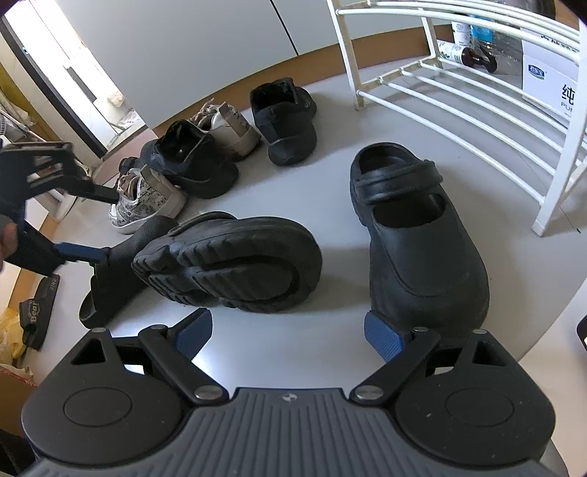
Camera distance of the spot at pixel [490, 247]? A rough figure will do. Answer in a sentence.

It's about 25 centimetres away.

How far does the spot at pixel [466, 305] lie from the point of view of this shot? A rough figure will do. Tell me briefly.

About 17 centimetres.

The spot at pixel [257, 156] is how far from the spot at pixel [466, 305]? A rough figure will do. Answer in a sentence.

My estimate is 46 centimetres.

